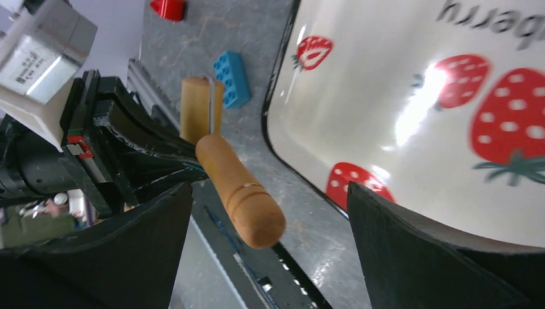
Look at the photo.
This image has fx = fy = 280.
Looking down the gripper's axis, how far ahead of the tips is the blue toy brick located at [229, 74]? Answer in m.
0.208 meters
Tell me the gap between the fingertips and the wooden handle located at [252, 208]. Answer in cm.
1.7 centimeters
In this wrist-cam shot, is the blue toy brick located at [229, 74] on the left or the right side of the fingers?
Left
